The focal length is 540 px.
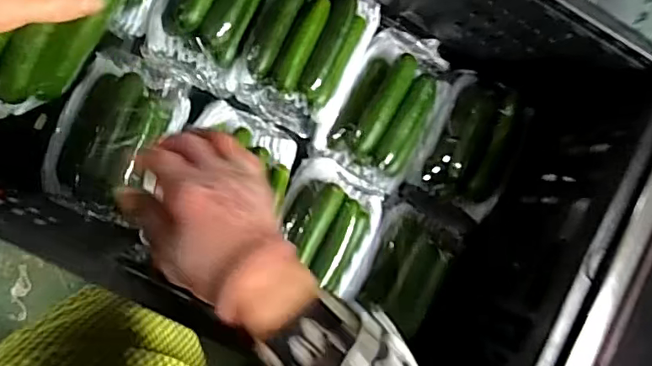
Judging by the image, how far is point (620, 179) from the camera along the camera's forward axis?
19.04 inches

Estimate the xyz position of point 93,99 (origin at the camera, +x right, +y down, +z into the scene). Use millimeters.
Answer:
(-244, -87, 556)

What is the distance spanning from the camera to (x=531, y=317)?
49.4 centimetres

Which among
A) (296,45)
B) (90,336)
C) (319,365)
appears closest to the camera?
(319,365)

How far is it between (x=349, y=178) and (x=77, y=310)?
328mm

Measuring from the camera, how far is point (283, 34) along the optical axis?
57.8cm

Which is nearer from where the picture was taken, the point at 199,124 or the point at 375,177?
the point at 199,124

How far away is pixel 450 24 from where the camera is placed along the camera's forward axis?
60.0cm

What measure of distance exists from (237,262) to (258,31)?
32.6 centimetres

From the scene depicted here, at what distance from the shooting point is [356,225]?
1.970ft

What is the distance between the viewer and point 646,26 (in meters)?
1.20

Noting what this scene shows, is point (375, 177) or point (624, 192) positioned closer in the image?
point (624, 192)

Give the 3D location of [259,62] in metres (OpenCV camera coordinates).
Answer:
(-0.072, -0.128, 0.573)

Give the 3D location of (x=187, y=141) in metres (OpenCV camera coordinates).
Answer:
(-0.098, -0.029, 0.378)

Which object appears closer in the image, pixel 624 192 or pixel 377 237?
pixel 624 192

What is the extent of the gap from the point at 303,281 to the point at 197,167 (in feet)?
0.35

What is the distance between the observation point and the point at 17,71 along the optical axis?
0.33 meters

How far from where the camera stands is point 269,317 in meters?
0.34

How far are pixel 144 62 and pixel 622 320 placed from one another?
0.53 meters

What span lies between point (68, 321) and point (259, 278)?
305mm

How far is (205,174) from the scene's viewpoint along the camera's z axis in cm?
36.0

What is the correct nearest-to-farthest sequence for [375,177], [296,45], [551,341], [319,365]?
[319,365] → [551,341] → [296,45] → [375,177]

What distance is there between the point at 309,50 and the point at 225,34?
90mm
